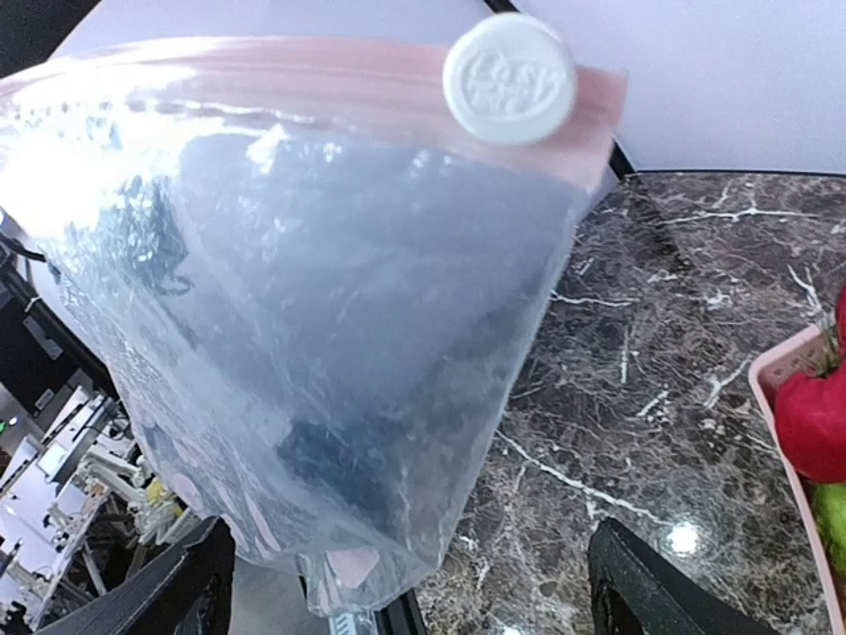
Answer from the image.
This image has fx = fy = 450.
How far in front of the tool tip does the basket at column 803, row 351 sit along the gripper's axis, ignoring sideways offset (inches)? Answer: 5.4 in
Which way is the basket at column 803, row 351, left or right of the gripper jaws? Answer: right
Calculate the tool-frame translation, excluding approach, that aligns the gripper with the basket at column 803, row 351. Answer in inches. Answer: right by 10.6 in; down by 1.3 in
